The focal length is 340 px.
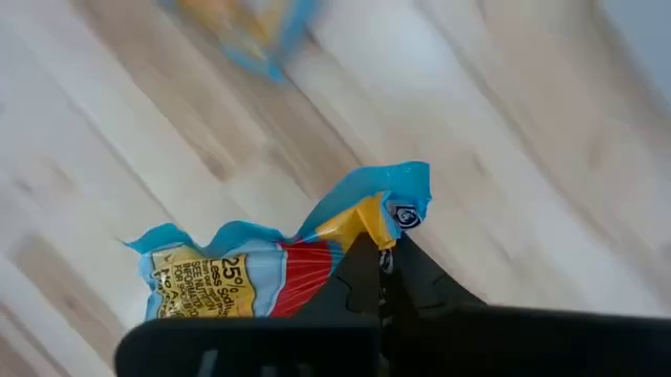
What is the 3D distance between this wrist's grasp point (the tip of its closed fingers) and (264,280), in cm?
3.7

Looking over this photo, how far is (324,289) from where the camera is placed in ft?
0.22

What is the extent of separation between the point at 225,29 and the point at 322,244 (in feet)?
0.52

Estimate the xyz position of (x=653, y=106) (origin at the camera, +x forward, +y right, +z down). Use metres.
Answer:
(0.177, 0.167, -0.045)

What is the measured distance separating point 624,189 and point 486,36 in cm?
11.5

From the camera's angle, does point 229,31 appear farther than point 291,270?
Yes

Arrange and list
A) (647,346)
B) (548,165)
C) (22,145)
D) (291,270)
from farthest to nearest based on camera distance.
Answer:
(22,145) > (548,165) > (291,270) > (647,346)

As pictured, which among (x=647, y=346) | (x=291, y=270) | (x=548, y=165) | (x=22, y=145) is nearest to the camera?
(x=647, y=346)

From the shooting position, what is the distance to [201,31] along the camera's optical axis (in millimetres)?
204

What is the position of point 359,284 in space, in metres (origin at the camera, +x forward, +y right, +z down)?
(0.071, 0.004, 0.020)

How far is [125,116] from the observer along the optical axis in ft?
0.73

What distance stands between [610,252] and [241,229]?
0.21 m

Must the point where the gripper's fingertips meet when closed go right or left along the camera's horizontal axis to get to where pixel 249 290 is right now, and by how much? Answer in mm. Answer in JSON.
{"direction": "left", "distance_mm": 40}

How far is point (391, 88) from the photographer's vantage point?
0.20 meters

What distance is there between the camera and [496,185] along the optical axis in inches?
7.74

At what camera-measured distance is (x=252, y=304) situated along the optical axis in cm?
11.3

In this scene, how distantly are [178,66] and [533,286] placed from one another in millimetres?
257

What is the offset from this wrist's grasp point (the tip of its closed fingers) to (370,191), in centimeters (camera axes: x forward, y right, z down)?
(0.2, 0.0, -1.8)

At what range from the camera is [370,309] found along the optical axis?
61mm

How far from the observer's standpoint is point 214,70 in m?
0.21

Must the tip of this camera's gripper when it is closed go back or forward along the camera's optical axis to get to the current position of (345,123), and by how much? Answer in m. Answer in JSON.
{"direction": "forward", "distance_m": 0.093}

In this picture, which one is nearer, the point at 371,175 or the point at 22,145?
the point at 371,175

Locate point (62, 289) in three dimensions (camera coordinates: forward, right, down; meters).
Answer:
(0.255, -0.210, 0.075)

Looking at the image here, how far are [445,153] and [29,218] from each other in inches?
11.73

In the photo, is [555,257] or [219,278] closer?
[219,278]

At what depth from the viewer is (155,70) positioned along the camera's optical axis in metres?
0.21
